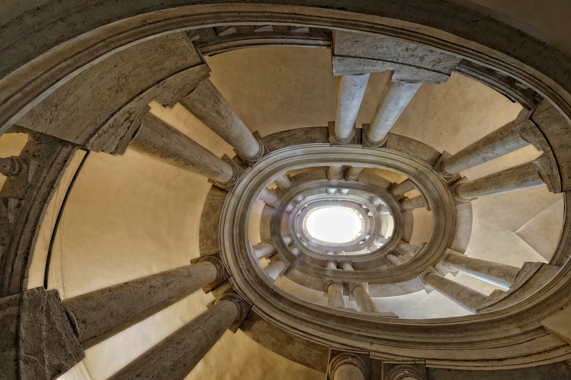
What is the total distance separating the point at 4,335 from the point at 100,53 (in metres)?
2.19

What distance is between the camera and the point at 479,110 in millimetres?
7335

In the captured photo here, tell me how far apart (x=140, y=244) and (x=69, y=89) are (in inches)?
192

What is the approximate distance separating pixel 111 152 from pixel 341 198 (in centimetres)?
1229

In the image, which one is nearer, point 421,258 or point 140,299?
point 140,299

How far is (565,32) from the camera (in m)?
2.84

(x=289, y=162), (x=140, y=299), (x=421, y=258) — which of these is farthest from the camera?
(x=421, y=258)

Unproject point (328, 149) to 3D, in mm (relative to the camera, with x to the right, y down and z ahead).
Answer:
(1071, -976, 8108)

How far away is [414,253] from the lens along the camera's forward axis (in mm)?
11206

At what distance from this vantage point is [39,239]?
572 centimetres

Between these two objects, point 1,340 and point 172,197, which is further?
point 172,197

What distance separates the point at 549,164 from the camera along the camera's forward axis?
14.7 ft

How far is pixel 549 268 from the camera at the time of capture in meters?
4.78

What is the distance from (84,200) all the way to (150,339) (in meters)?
3.34

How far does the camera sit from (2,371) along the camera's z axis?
2.13 m

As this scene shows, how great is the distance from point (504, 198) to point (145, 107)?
9.90 meters

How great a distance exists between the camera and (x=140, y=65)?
3376mm

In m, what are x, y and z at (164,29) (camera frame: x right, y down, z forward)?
(-0.97, -1.28, 2.71)

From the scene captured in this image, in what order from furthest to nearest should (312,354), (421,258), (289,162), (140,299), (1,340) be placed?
(421,258), (289,162), (312,354), (140,299), (1,340)

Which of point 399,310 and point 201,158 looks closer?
point 201,158

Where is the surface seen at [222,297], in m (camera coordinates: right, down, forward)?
(-1.20, 2.07, 5.99)

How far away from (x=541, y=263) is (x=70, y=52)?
21.7 ft

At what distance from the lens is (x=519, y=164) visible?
695 centimetres
